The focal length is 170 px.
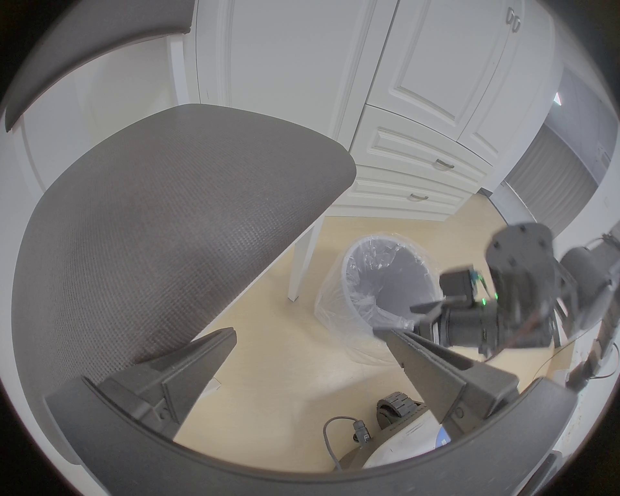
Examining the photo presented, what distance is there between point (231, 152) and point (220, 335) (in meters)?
0.12

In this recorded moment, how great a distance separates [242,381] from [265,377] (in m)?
0.06

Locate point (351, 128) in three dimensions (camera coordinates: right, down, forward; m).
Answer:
(0.114, -0.328, 0.389)

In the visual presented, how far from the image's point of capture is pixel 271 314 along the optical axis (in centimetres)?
46.0

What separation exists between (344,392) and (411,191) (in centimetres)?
76.5

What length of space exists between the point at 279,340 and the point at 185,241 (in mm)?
444

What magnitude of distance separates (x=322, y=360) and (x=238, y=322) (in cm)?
26.0

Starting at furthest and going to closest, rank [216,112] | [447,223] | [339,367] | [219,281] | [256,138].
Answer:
[447,223] → [339,367] → [216,112] → [256,138] → [219,281]

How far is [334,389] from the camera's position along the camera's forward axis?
368 mm

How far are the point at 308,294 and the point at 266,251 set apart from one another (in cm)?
45.5

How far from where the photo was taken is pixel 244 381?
34.6cm

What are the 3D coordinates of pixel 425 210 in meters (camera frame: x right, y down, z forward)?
(0.592, -0.198, 0.736)

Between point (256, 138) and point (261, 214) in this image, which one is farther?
point (256, 138)

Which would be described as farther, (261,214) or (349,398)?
(349,398)

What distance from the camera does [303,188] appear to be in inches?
3.89

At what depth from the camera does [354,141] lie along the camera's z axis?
0.42 meters

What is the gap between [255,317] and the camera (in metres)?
0.45

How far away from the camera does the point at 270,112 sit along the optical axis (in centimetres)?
33.1

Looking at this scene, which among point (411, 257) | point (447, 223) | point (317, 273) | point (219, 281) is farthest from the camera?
point (447, 223)

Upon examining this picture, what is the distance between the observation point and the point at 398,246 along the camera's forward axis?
0.36 meters

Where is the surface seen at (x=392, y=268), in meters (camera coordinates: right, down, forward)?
(0.200, 0.047, 0.375)

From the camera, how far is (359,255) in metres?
0.34

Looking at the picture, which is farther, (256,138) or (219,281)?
(256,138)
